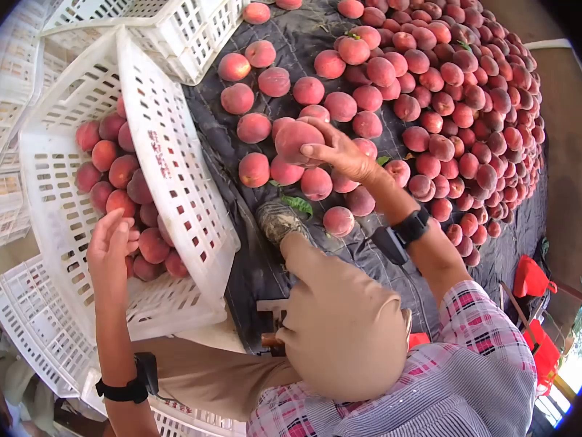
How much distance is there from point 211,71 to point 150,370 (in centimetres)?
66.0

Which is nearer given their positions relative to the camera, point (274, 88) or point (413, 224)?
point (413, 224)

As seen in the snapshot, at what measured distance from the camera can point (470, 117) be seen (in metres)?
0.465

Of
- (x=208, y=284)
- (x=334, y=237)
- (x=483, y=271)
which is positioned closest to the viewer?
(x=208, y=284)

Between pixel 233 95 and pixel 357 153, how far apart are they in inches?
12.80

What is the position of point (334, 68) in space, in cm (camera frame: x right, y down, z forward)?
(11.4, -37.8, 46.5)

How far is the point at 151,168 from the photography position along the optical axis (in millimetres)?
238

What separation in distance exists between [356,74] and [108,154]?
2.069 ft

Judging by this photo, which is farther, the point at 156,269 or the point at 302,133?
the point at 156,269

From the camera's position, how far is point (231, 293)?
56.2cm

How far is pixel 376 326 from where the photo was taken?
143 millimetres

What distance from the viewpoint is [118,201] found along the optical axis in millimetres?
371

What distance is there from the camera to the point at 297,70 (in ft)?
1.656

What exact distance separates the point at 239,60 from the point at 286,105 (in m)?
0.174

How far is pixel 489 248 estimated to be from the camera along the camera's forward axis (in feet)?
2.371

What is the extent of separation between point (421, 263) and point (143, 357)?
0.459 m

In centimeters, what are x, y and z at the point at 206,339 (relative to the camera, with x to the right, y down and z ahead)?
(-28.3, 40.8, 63.7)

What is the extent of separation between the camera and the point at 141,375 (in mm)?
206

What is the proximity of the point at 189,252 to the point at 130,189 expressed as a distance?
0.811 feet

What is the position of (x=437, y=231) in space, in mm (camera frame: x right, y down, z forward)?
(230, 18, 295)

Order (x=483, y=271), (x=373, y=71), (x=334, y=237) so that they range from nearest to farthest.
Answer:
(x=373, y=71), (x=334, y=237), (x=483, y=271)

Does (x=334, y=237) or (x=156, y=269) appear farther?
(x=334, y=237)

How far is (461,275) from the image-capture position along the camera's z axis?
0.884 ft
